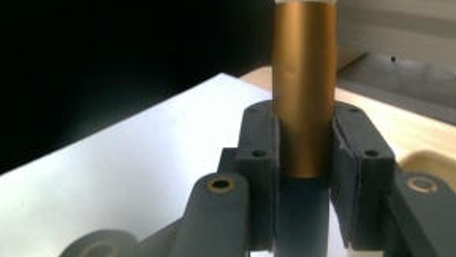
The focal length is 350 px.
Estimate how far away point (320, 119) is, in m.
0.086
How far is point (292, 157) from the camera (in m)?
0.088
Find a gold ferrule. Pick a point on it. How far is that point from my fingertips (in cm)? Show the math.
Where the fingertips would meet: at (297, 129), depth ~ 11.2 cm
Gold ferrule: at (304, 42), depth ~ 7.7 cm
Ahead = object depth - fingertip depth = 7.7 - 11.2 = -3.5 cm
Right of the fingertips ~ -0.1 cm
Down from the fingertips ~ -2.1 cm
Distance = sqrt(ahead**2 + right**2 + down**2) = sqrt((-3.5)**2 + (-0.1)**2 + (-2.1)**2) = 4.1 cm
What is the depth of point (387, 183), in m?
0.071
